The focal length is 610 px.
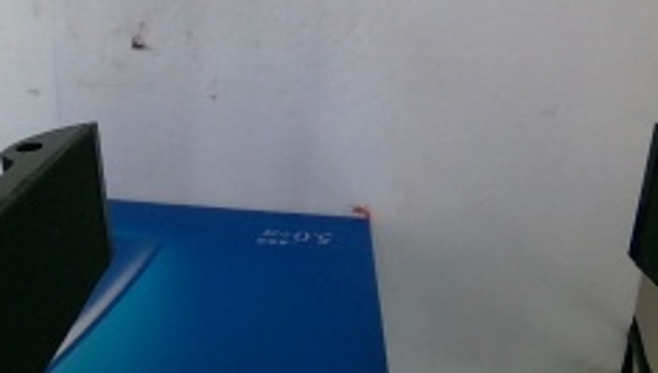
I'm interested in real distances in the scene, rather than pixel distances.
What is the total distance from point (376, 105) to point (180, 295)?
0.422 feet

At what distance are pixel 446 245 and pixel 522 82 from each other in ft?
0.294

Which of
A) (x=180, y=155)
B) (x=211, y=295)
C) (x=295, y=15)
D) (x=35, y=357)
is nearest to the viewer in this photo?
(x=35, y=357)

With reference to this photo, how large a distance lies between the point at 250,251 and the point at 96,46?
12.3cm

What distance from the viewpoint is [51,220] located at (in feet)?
0.291

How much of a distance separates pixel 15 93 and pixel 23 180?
0.240 meters

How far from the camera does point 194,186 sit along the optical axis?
30.5cm

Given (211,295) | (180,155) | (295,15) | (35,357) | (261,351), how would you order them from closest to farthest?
(35,357) < (261,351) < (211,295) < (295,15) < (180,155)

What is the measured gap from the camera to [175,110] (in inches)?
11.52

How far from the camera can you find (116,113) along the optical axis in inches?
11.53

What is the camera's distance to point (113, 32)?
28.0cm

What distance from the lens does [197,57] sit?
0.284m

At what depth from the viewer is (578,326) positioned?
331 millimetres

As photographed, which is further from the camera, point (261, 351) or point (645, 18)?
point (645, 18)

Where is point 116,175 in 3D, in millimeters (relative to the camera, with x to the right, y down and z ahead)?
(-107, -6, 304)

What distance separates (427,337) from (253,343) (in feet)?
0.509

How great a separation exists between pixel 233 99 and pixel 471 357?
0.188m

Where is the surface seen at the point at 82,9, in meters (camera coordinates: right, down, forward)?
(-0.116, -0.083, 0.276)

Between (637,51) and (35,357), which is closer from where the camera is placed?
(35,357)

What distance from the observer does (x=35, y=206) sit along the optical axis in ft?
0.275

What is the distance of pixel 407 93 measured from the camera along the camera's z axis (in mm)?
289

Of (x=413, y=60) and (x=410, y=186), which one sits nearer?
(x=413, y=60)

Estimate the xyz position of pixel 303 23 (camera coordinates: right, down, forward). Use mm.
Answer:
(-12, -76, 278)
